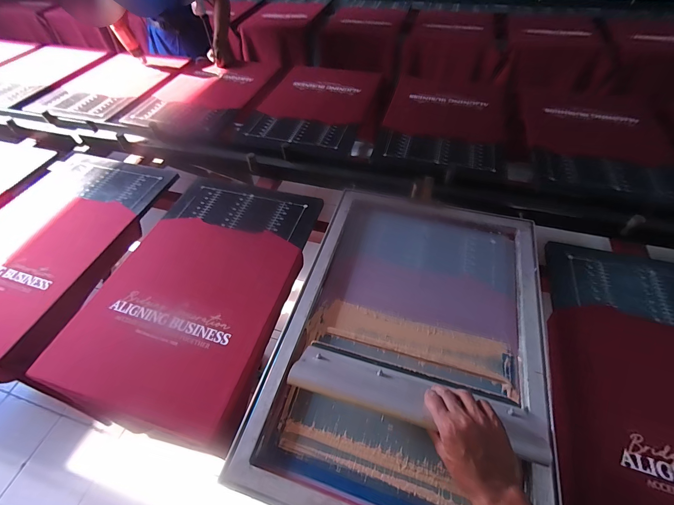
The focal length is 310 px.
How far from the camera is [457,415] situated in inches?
15.23

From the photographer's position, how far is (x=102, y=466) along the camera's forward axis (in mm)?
1166

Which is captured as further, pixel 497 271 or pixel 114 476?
pixel 114 476

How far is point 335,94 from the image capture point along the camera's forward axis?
116.5 centimetres

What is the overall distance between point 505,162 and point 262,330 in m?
0.815

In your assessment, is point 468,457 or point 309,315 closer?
point 468,457

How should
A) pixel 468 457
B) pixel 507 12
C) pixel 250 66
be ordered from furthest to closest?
pixel 250 66, pixel 507 12, pixel 468 457

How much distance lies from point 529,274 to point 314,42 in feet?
5.590

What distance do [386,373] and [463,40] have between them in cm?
155.7

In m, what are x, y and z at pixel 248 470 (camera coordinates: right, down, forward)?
(-0.131, 0.323, 0.455)

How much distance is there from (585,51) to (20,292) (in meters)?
2.106

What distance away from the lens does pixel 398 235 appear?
0.747 m

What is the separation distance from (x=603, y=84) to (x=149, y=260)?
1870 millimetres

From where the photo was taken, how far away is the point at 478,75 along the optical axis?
1.472 m

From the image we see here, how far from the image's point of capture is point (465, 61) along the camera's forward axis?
1.452 meters

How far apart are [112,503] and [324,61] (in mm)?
2213

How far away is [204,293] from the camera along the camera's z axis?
668 millimetres

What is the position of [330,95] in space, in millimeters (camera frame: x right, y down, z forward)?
(-25, -595, 1164)

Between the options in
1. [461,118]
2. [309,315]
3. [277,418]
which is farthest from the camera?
[461,118]

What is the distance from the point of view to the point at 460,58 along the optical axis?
1.444 metres

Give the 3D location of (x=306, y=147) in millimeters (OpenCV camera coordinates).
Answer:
(-93, -317, 930)

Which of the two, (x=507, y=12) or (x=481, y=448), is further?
(x=507, y=12)

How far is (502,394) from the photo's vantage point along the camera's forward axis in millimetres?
514
